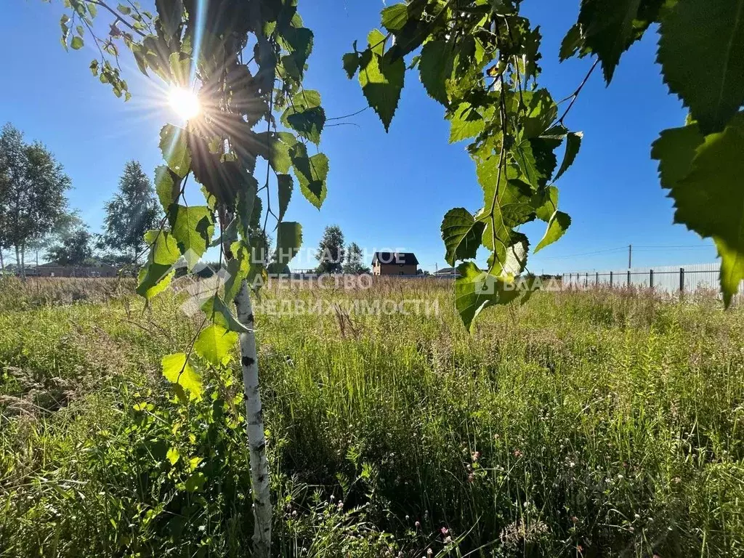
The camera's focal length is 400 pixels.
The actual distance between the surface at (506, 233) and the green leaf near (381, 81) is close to 12.0cm.
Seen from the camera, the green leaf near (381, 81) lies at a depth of 24.5cm.
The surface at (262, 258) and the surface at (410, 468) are 18.5cm apart.
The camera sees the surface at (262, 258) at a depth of 25.1cm.
